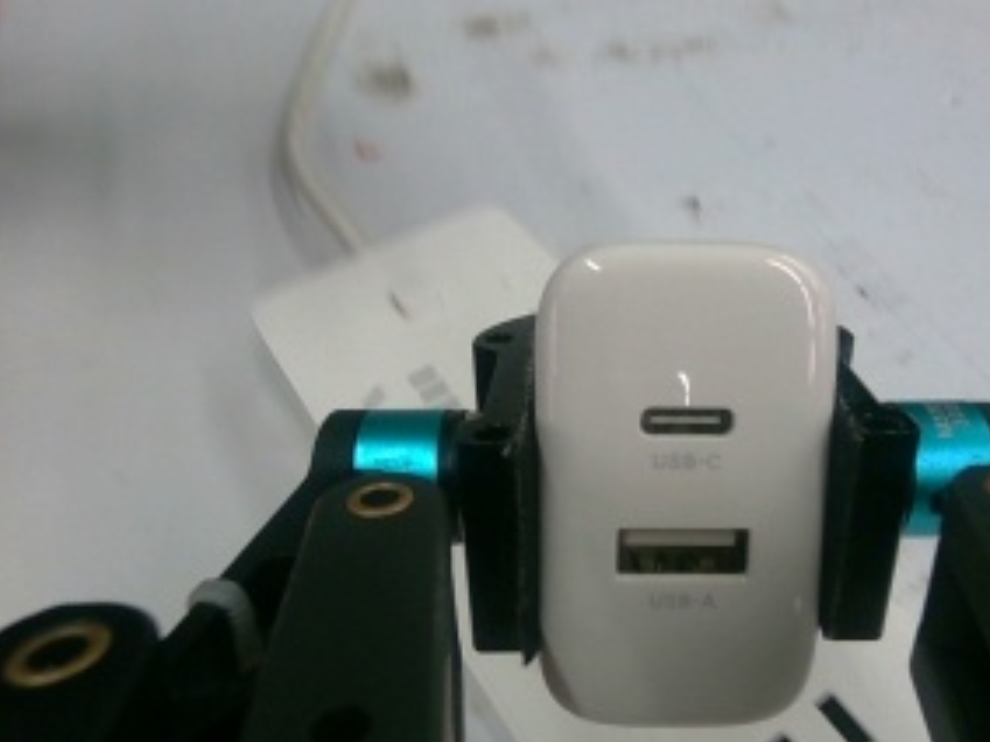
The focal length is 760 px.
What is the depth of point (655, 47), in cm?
37.8
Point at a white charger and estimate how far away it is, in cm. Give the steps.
Position in the image: (683, 351)
Endpoints: (685, 246), (685, 722)
Size in the image = 722 − 246 = 476 px
Actual size ≈ 5.3 cm
Depth = focal length × actual size / size in the image = 760 × 5.3 / 476 = 8.5 cm
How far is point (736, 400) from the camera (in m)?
0.080
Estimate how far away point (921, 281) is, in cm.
28.0
